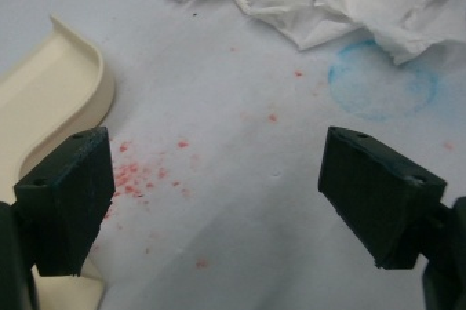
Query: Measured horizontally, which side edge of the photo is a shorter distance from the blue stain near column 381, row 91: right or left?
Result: right
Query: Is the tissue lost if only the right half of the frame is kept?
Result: no
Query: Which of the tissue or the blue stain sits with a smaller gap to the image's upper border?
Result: the tissue
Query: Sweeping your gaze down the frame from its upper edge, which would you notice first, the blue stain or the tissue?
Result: the tissue
